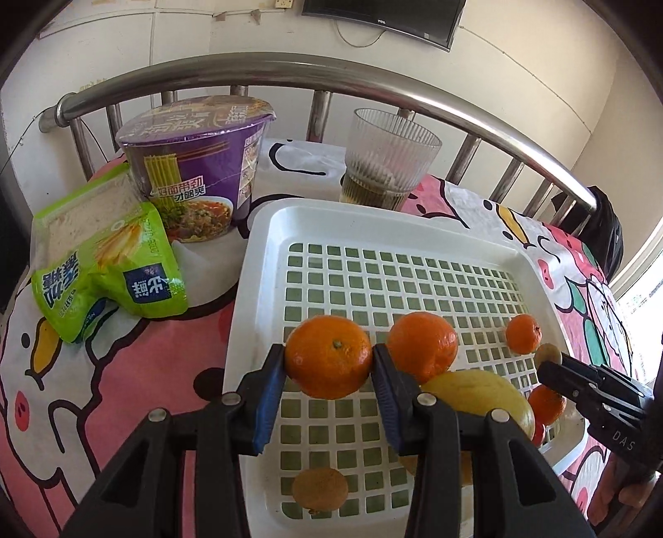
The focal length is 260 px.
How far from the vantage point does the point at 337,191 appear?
28.5 cm

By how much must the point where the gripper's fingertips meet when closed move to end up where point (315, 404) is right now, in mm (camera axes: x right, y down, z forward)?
(-7, 35, 6)

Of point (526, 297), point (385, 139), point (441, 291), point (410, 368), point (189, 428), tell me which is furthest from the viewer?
point (526, 297)

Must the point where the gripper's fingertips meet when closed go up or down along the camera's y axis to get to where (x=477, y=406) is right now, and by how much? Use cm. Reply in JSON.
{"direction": "down", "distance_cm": 1.7}

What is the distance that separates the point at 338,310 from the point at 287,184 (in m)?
0.175

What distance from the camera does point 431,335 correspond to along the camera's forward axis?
130mm

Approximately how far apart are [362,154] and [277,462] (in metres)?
0.233

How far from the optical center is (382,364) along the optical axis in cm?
10.2

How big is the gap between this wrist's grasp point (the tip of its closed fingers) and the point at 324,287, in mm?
65

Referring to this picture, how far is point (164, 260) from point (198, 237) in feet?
0.200

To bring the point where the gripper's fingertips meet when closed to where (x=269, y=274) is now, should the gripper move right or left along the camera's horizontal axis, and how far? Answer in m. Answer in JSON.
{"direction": "left", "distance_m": 0.039}

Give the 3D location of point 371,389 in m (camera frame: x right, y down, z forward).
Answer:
(0.028, 0.065, 0.148)

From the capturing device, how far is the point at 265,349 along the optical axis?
14.4 cm

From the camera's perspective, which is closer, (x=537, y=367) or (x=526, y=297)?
(x=537, y=367)

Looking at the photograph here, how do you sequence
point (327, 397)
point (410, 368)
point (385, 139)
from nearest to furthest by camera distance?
1. point (327, 397)
2. point (410, 368)
3. point (385, 139)

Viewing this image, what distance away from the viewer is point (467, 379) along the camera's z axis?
104mm

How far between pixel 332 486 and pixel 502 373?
16.6cm

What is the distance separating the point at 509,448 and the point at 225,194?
0.218m

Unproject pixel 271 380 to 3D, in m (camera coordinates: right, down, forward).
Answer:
(-0.021, 0.036, 0.091)

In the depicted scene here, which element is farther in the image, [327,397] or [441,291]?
[441,291]

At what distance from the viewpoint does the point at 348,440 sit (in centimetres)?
12.7

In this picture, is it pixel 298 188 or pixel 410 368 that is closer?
pixel 410 368

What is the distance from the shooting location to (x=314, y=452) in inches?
4.70

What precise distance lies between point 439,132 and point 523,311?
1439mm

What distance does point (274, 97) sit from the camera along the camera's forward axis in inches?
42.69

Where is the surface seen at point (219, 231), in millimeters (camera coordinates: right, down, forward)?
(-93, -47, 203)

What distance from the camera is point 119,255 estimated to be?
0.115 metres
